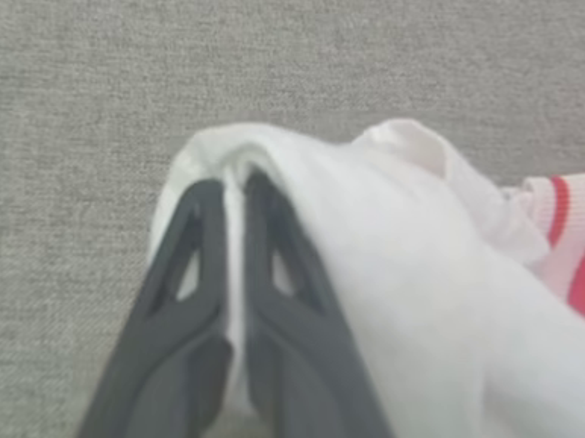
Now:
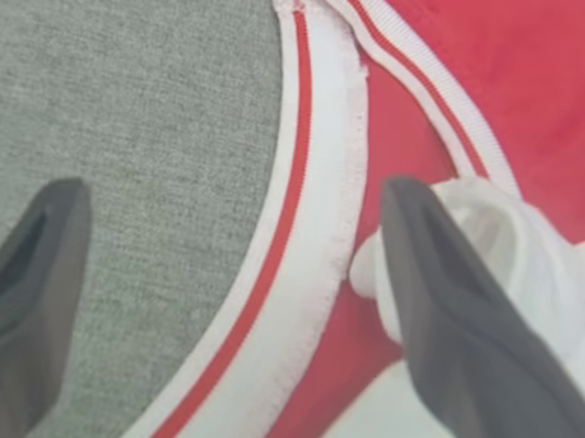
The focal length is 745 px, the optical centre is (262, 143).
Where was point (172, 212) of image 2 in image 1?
out of view
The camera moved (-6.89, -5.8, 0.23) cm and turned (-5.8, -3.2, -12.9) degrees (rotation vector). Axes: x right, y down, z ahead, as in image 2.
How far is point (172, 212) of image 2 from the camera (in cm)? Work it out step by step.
In image 1: out of view, so can't triangulate
Depth ≈ 17.3 cm
